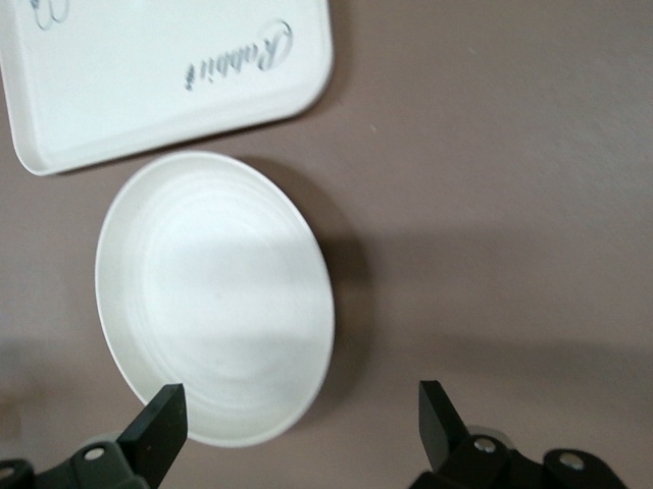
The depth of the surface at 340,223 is 24 centimetres.
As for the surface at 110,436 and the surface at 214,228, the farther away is the surface at 110,436.
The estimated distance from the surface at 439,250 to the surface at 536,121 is 8 centimetres.
